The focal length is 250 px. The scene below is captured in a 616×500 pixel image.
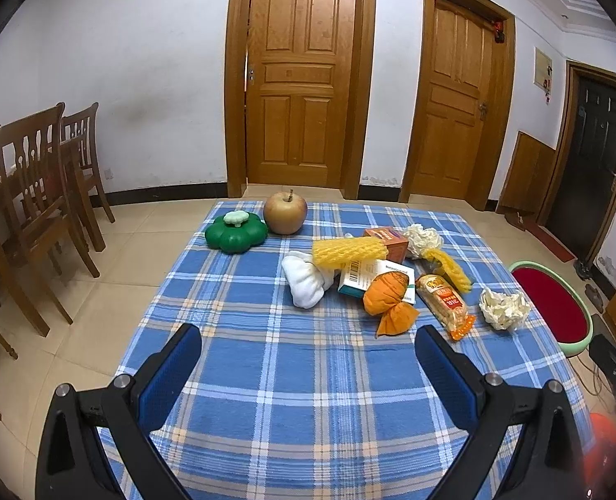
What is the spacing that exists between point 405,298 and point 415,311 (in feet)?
0.06

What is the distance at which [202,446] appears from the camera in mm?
138

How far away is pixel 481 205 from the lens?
1981 millimetres

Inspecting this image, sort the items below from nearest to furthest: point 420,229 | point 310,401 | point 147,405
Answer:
point 147,405
point 310,401
point 420,229

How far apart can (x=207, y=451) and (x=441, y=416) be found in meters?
0.20

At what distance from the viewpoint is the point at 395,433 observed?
157 millimetres

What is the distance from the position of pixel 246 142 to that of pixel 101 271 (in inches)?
56.37

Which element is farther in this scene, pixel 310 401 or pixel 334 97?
pixel 334 97

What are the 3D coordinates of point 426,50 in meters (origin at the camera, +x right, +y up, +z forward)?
(0.831, 1.418, 1.230)

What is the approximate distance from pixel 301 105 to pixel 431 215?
159.1cm

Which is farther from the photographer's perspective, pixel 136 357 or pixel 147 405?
pixel 136 357

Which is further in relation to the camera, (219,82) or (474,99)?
(474,99)

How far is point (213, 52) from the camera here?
119.3 centimetres

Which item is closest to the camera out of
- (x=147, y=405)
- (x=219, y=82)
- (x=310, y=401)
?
(x=147, y=405)

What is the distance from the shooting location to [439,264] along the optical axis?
304 millimetres

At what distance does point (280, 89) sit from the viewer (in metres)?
1.62

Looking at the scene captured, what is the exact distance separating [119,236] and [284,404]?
1739 mm

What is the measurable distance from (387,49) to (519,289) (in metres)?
1.71

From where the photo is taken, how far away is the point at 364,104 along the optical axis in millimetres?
1492

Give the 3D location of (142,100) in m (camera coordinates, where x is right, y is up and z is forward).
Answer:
(-1.201, 1.087, 1.305)

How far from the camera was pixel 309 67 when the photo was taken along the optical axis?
59.47 inches

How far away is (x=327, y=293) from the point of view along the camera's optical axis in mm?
296

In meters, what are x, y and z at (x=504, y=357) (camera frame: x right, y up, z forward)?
(0.227, -0.123, 0.208)
